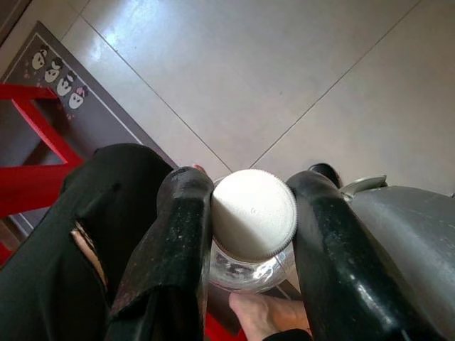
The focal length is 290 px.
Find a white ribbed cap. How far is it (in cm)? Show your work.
Location: (253, 204)
Opposite edges: (254, 170), (254, 261)
Span in pixels = 261 - 170 = 91 px
Physical span ≈ 2.7 cm
Distance = focal length · physical span / span in pixels = 290 · 2.7 / 91 = 8.6 cm
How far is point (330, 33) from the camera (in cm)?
60.8
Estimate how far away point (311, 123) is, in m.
0.631
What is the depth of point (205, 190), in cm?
8.1
